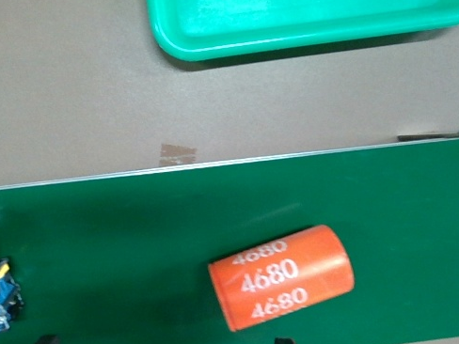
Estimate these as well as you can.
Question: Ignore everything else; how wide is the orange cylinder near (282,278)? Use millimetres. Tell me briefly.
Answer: roughly 43 millimetres

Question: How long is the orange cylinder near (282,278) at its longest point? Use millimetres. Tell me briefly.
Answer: Looks like 80 millimetres.

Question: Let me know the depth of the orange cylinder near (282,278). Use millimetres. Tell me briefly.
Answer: Approximately 212 millimetres.

